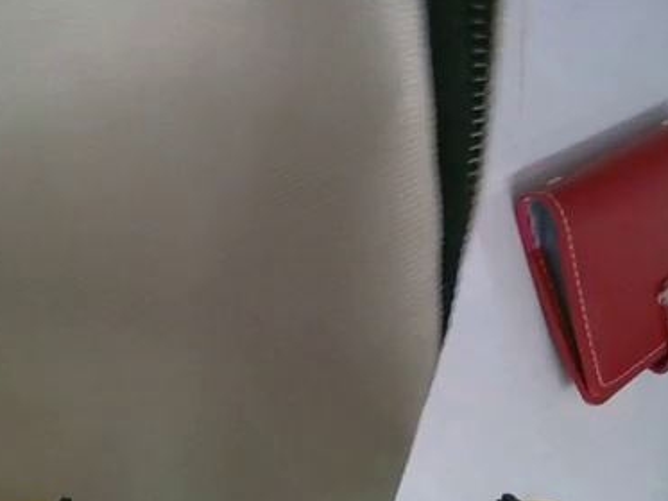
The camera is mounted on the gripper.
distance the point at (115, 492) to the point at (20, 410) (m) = 0.027
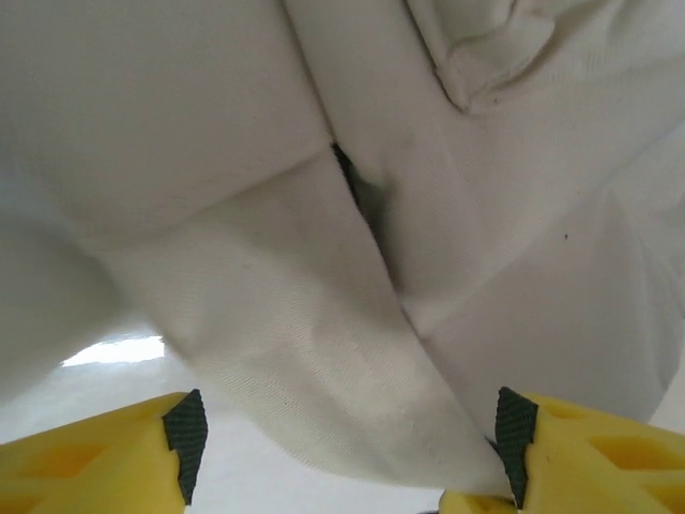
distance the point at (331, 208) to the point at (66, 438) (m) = 0.068
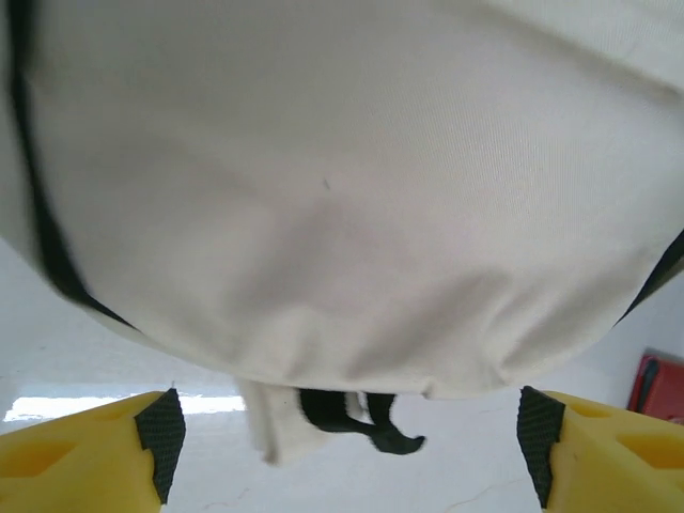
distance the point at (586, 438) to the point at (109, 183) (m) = 0.155
